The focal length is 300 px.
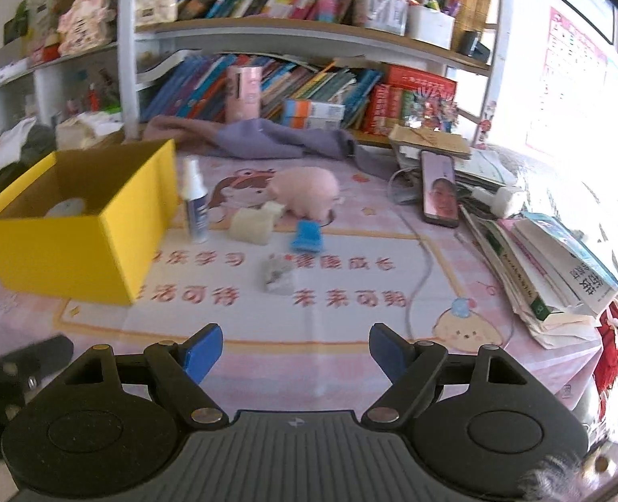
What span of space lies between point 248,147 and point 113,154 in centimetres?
29.7

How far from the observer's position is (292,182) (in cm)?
43.1

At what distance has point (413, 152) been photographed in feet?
1.826

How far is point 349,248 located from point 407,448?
14.58 inches

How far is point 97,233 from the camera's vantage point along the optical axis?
0.725ft

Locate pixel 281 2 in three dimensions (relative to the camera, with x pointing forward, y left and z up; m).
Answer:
(0.546, 0.059, 0.614)

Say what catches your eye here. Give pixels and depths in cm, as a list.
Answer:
- small packet [278, 276]: 33.6 cm
- yellow box [83, 239]: 22.1 cm
- spray bottle [194, 203]: 34.4 cm
- pink pig [304, 188]: 42.3 cm
- foam block [252, 225]: 38.7 cm

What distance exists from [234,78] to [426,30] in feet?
1.544

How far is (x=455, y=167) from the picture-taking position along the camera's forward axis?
53.8 centimetres

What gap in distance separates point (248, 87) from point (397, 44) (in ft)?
1.253

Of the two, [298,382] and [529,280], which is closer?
[298,382]

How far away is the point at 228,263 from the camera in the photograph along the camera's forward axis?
36.1cm

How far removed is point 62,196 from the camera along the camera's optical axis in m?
0.387

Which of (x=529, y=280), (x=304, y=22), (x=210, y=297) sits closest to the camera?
(x=210, y=297)

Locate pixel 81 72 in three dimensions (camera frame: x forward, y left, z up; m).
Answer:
(0.718, 0.834, 0.679)

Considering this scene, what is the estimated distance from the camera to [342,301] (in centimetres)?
33.3

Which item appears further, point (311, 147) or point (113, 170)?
point (311, 147)

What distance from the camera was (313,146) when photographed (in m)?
0.656
